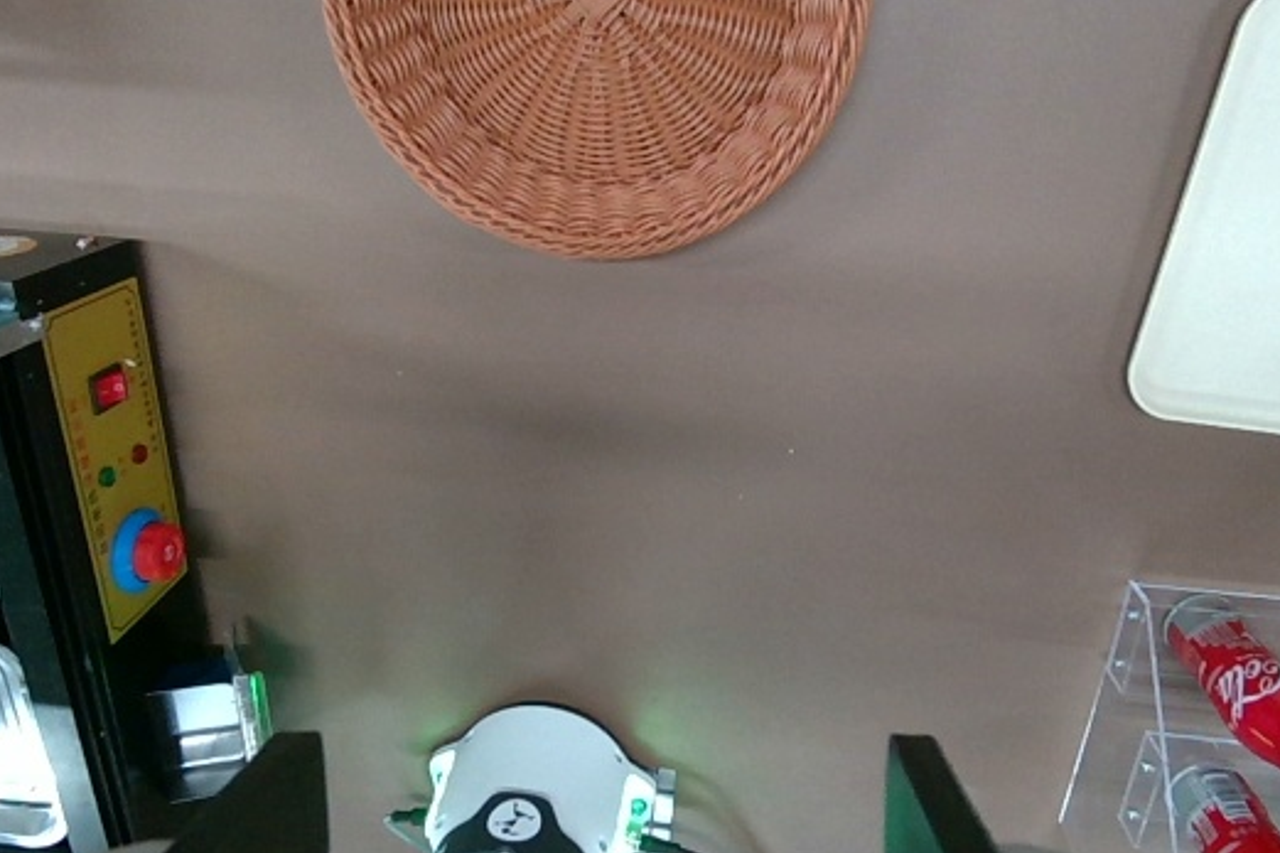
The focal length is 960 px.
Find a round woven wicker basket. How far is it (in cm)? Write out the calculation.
Pixel: (598, 38)
Edge pixels: (335, 49), (858, 49)
Apparent span = 858 - 335 = 523 px
Physical span ≈ 28.6 cm
Distance from the camera = focal length × physical span / apparent span = 960 × 28.6 / 523 = 52.5 cm
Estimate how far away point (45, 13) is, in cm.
58.2
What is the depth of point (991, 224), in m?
0.59
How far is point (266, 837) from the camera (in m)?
0.13
